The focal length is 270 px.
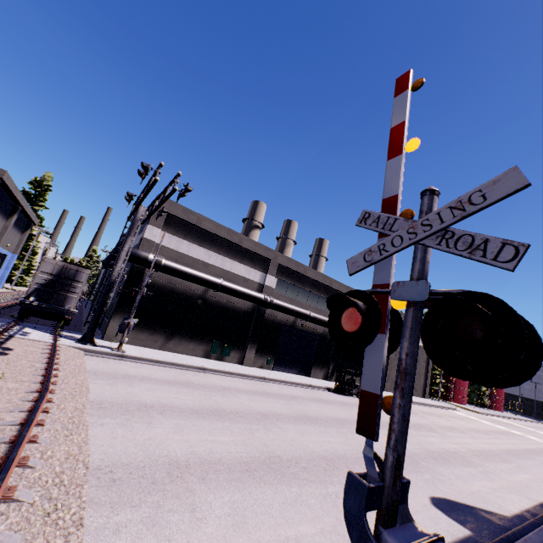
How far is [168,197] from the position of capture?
475 inches

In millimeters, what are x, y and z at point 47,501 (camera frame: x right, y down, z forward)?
(-3361, 3437, 4066)

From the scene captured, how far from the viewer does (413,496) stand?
7.74m

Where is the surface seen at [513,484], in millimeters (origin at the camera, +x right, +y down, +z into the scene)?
(10086, 8885, 11305)

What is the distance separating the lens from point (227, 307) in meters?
23.4

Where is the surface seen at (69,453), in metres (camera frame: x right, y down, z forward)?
(-4.05, 3.64, 5.44)

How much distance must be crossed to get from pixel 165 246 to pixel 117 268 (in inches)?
186

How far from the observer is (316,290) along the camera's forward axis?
29.5 metres

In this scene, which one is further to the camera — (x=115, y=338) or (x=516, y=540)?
(x=115, y=338)

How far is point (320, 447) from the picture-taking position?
381 inches

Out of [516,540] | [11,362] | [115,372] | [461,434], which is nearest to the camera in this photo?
[516,540]

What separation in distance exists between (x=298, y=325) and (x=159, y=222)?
16.3 m

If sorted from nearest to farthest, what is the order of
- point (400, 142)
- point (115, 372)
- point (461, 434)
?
1. point (400, 142)
2. point (115, 372)
3. point (461, 434)

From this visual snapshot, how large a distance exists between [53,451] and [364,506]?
5994 millimetres

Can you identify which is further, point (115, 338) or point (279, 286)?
point (279, 286)

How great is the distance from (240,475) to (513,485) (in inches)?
488

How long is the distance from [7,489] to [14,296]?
36.9 meters

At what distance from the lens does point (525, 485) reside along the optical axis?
38.1 feet

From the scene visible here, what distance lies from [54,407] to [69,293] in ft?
40.3

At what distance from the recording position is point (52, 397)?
7633mm

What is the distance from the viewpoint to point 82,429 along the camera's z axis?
6566mm

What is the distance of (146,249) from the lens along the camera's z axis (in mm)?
19641

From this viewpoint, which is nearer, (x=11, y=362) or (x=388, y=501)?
(x=388, y=501)
